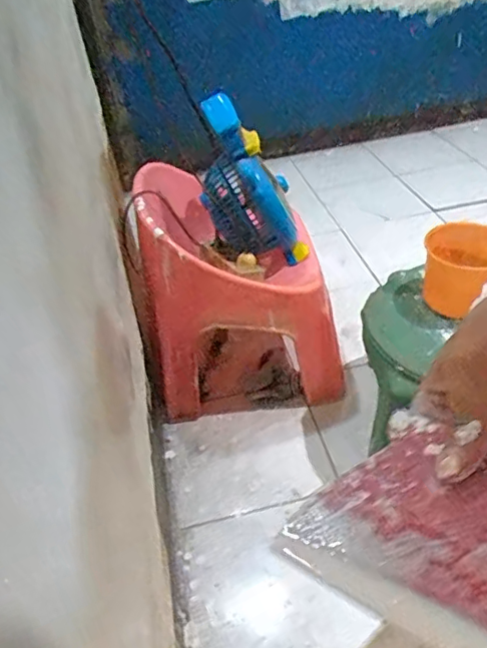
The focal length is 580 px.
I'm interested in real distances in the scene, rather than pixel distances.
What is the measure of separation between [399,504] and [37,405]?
0.678 metres

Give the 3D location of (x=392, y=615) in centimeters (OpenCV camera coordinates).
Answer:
(6.0, 11.8, 23.2)

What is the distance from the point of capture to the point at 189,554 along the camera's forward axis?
0.952 metres

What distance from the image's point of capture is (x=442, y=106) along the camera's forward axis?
2.107 meters

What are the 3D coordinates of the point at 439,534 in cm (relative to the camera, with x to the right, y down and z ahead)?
(8.8, 9.4, 25.6)

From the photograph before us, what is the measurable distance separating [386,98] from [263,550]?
1.738 metres

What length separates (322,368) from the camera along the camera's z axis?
1.212 metres

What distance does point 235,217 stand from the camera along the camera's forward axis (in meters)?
1.077

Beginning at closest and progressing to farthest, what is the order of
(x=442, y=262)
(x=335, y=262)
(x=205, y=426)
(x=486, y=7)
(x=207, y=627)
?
(x=207, y=627) < (x=442, y=262) < (x=205, y=426) < (x=335, y=262) < (x=486, y=7)

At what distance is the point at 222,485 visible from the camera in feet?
3.444

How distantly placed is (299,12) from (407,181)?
2.166 feet

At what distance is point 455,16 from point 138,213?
1595mm

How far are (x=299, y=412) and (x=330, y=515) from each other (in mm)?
908

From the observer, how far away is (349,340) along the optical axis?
4.516 feet

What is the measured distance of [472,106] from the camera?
2.105 meters

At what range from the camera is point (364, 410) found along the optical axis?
116.9 centimetres

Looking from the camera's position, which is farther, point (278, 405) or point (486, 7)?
point (486, 7)

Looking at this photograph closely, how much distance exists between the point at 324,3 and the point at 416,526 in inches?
80.10

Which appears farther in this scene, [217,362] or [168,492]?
[217,362]

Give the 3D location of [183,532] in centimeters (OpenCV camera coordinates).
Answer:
(-10.1, 35.4, 98.2)

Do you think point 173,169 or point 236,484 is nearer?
point 236,484

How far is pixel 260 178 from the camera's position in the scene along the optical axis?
1.058 meters

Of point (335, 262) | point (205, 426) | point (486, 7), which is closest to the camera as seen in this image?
point (205, 426)
